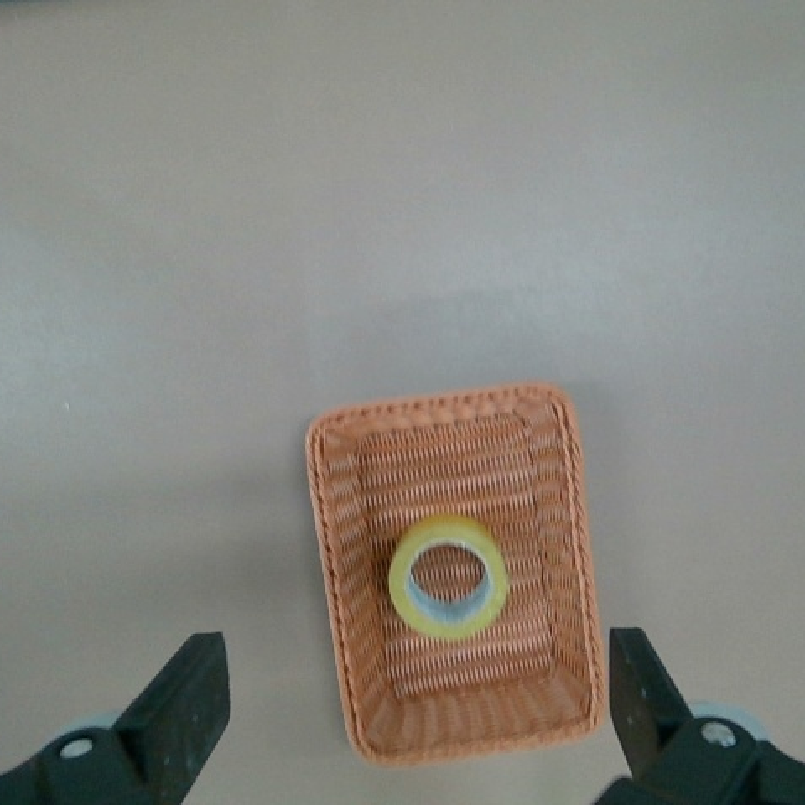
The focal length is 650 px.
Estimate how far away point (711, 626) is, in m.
0.661
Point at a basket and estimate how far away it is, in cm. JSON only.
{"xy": [488, 457], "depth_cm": 64.2}
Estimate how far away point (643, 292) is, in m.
0.633
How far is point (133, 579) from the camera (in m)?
0.646
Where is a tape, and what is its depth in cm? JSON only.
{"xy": [433, 616], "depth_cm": 62.1}
